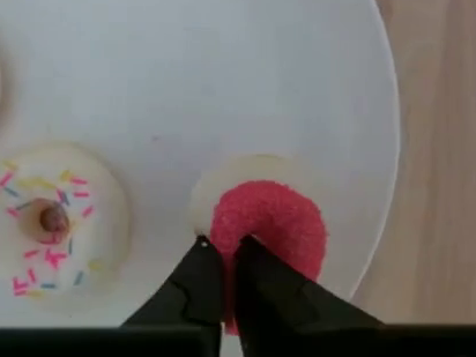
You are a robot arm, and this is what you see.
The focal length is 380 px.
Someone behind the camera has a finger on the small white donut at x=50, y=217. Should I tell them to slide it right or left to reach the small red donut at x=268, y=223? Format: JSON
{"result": "right"}
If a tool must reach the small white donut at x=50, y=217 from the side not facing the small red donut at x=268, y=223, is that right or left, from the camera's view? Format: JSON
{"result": "left"}
